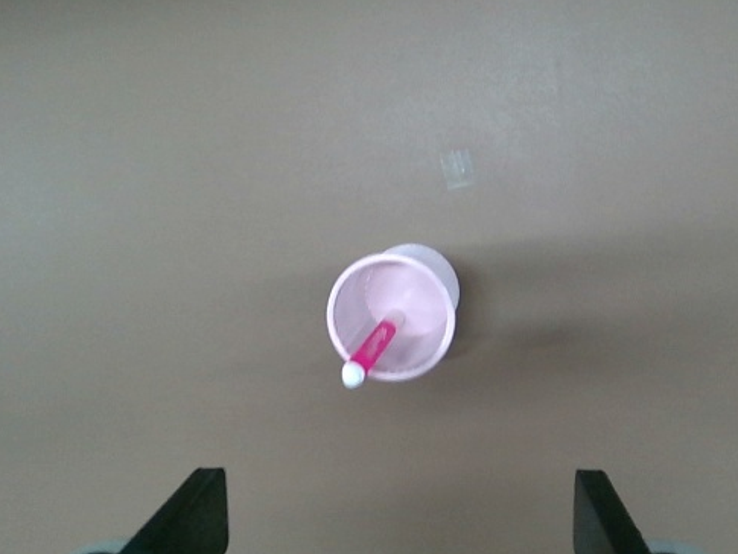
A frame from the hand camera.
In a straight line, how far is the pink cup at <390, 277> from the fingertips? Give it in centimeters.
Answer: approx 31.3 centimeters
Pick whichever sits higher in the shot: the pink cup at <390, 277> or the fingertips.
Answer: The pink cup at <390, 277> is higher in the shot.
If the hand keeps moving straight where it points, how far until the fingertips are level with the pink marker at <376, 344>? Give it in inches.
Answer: 10.1 inches along the approach axis.
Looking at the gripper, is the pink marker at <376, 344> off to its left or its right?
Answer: Left, no doubt.
